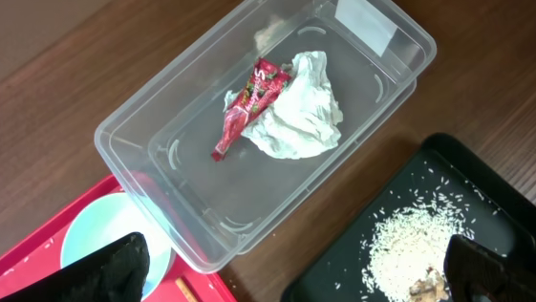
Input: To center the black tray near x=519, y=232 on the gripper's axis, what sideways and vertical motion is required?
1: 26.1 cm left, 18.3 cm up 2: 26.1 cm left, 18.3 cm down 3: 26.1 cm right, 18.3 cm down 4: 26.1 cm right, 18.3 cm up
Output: 3
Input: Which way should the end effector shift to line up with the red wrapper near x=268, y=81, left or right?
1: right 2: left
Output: 2
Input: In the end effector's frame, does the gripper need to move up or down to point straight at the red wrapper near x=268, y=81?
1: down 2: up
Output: 1
